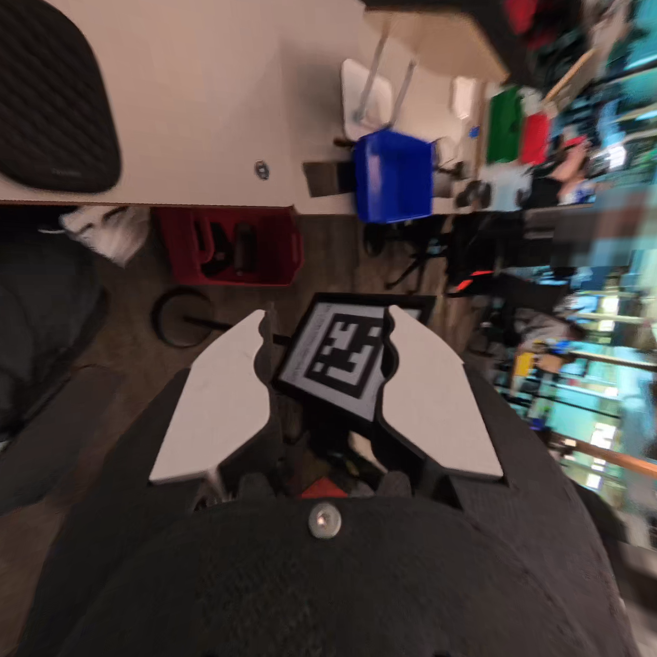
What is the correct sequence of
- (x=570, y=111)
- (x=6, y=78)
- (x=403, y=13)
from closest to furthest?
(x=6, y=78)
(x=403, y=13)
(x=570, y=111)

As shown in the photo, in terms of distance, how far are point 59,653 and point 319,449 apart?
123.8 cm

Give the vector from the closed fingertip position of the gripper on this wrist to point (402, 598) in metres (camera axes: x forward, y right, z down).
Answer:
(-0.103, 0.012, 0.048)

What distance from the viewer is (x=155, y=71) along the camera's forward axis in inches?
15.01

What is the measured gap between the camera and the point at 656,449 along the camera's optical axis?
168.32 inches

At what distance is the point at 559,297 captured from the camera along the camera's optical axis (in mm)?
1710

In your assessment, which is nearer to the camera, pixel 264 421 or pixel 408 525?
pixel 408 525

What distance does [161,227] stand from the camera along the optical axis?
3.198ft

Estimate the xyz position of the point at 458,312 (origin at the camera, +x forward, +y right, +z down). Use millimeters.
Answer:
(3555, 1679, -210)

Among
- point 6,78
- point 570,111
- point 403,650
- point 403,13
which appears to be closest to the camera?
point 403,650

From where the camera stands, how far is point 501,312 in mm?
3753

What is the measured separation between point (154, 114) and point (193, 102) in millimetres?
67

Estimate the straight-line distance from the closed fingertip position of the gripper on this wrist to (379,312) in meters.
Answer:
0.381

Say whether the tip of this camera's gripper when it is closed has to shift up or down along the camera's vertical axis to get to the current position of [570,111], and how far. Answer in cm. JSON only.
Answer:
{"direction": "up", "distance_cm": 375.1}

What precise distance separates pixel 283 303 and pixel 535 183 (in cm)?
242.9

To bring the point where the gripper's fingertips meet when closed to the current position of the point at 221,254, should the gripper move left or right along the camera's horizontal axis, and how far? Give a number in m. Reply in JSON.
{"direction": "left", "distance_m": 0.427}

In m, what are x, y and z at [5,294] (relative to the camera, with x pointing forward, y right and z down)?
(0.404, -0.472, -0.049)

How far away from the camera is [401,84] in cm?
83.9

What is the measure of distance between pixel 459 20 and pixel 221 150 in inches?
18.14

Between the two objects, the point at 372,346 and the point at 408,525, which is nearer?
the point at 408,525

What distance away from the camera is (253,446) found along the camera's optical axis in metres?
0.068

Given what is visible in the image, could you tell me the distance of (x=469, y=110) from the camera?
1.224 m

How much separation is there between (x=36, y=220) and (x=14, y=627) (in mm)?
1344

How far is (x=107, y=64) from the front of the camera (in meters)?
0.345

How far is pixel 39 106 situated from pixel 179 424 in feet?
1.455

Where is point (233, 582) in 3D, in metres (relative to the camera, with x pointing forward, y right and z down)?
(0.043, -0.015, 0.040)

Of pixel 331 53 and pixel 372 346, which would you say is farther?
pixel 331 53
